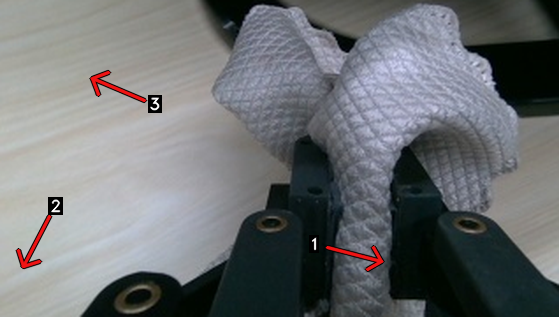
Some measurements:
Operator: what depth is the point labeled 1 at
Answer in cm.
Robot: 8.0 cm
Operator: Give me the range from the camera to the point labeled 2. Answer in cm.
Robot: 16.5 cm
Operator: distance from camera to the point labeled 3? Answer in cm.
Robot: 20.9 cm
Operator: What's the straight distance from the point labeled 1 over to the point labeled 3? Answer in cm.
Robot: 18.7 cm
